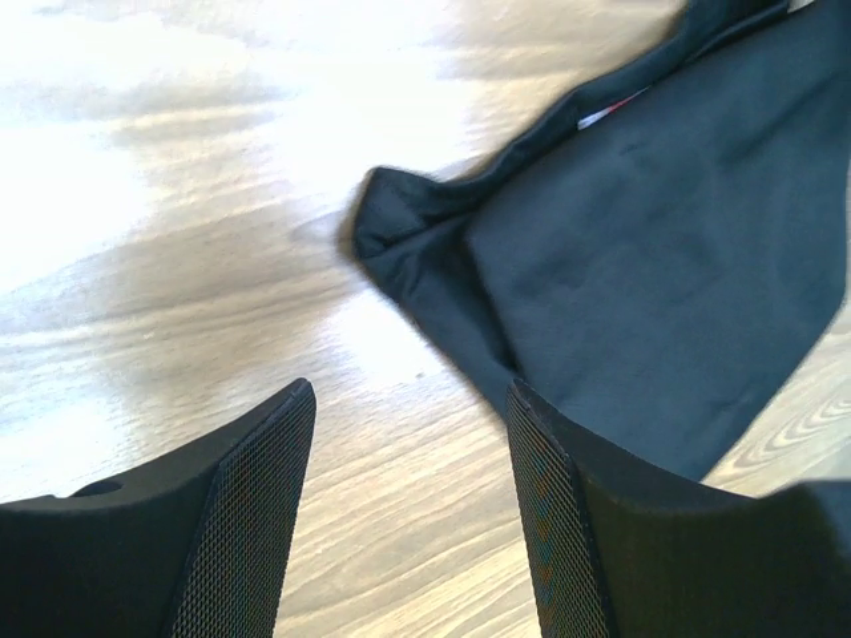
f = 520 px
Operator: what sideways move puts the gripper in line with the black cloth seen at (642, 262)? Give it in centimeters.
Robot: right: 10
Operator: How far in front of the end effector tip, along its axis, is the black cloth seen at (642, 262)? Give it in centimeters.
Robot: 9
